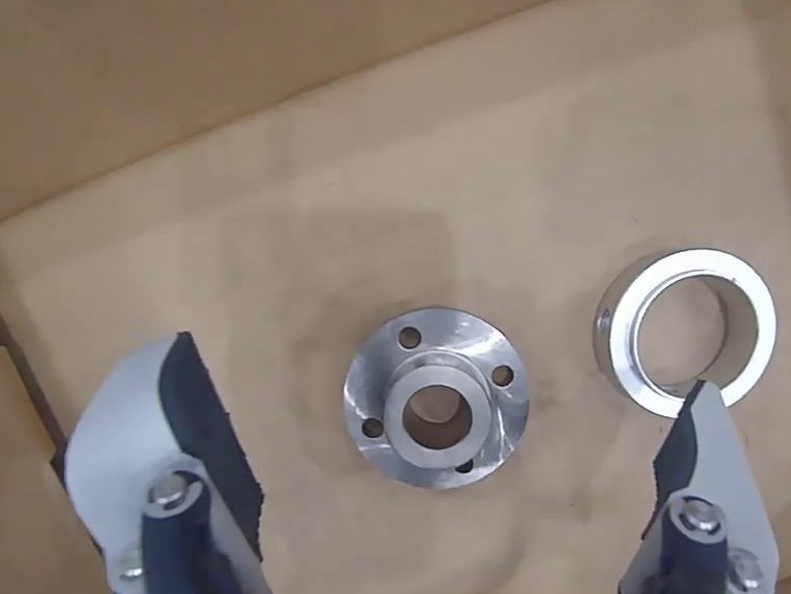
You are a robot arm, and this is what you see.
The breadth of the round metal flange is about 55 millimetres.
The distance from the camera to the round metal flange is 145 millimetres.
